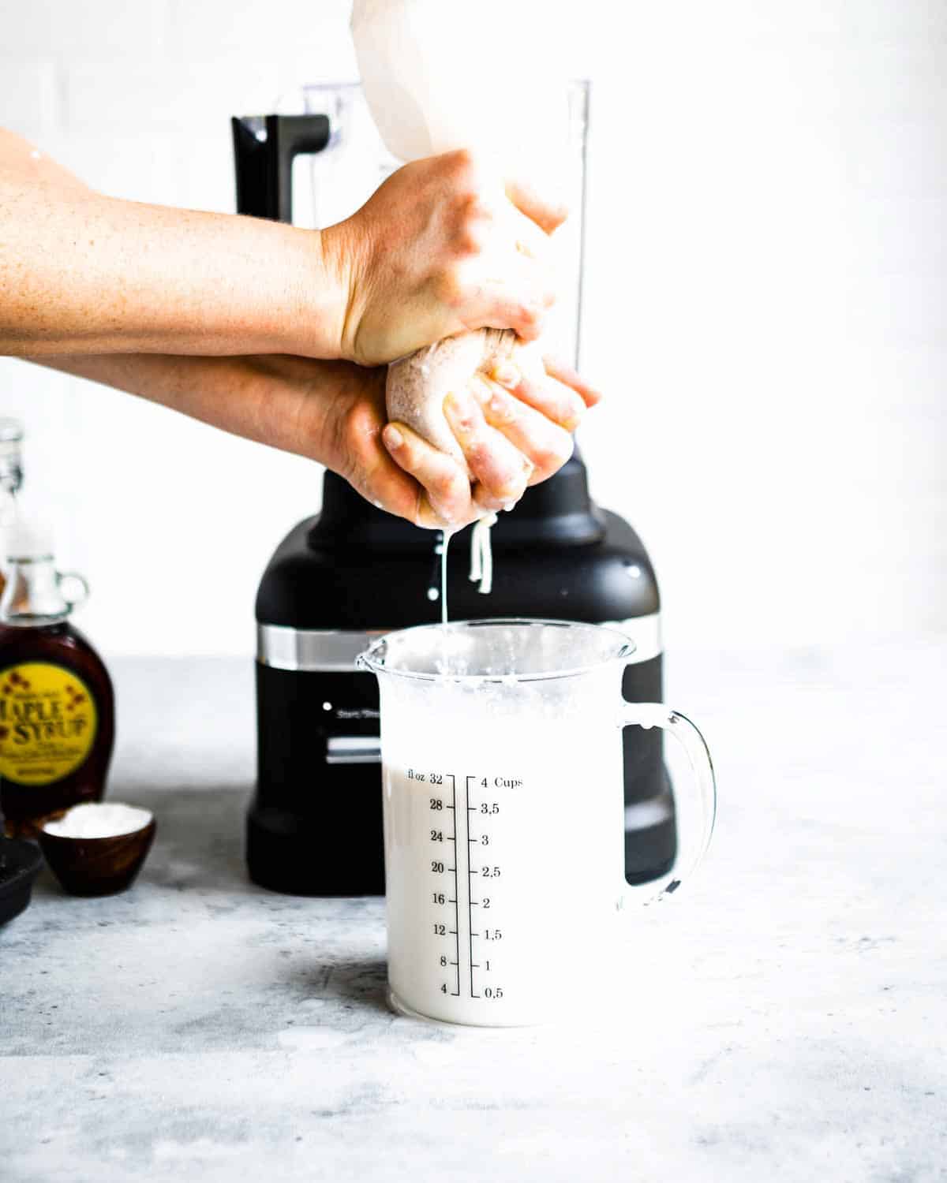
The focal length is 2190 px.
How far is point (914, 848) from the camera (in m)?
1.121
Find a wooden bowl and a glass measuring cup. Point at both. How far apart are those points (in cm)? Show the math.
Wooden bowl: pixel (97, 860), depth: about 106.7 cm
Glass measuring cup: pixel (510, 811), depth: about 91.7 cm
Gap in the image plane: about 20.3 cm
Depth gap = 106.7 - 91.7 = 15.0 cm
Distance = sqrt(gap in the image plane^2 + depth gap^2) = sqrt(20.3^2 + 15.0^2) = 25.2 cm
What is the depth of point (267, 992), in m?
0.970
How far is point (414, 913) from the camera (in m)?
0.937
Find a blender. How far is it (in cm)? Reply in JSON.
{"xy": [398, 561], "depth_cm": 108.4}
